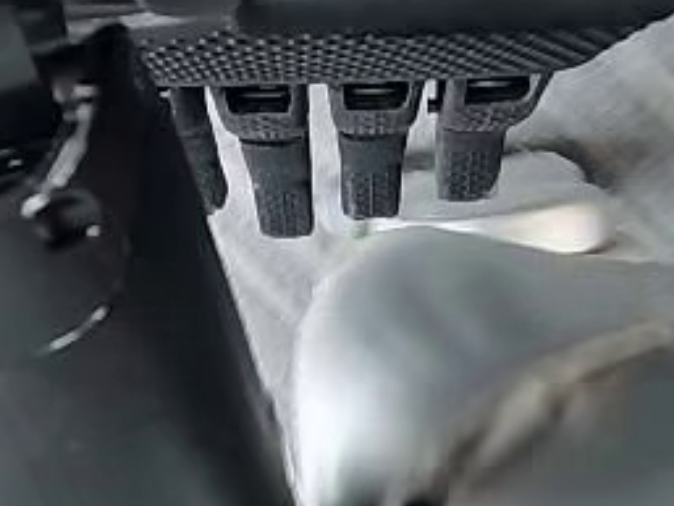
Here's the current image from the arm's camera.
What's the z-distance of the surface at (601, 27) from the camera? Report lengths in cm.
Maybe 7.9 centimeters.
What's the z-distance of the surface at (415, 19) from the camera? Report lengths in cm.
Maybe 6.9 centimeters.
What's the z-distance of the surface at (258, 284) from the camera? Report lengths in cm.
Maybe 58.6 centimeters.
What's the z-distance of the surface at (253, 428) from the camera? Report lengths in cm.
Maybe 7.3 centimeters.
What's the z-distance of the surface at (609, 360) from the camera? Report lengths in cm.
Maybe 10.8 centimeters.
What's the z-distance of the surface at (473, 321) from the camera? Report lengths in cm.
Maybe 13.6 centimeters.
